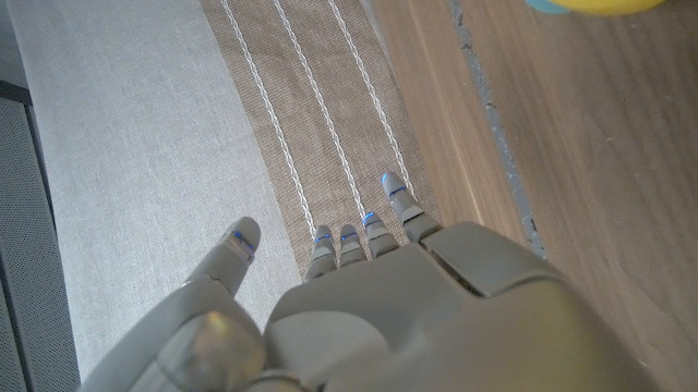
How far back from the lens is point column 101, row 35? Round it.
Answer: 59 centimeters
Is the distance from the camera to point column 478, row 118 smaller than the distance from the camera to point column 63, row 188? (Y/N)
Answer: Y
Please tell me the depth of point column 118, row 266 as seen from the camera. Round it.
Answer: 53 centimeters
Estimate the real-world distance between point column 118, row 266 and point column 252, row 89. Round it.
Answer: 46 centimeters
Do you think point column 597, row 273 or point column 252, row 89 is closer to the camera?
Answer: point column 597, row 273
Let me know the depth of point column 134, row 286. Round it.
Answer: 52 centimeters
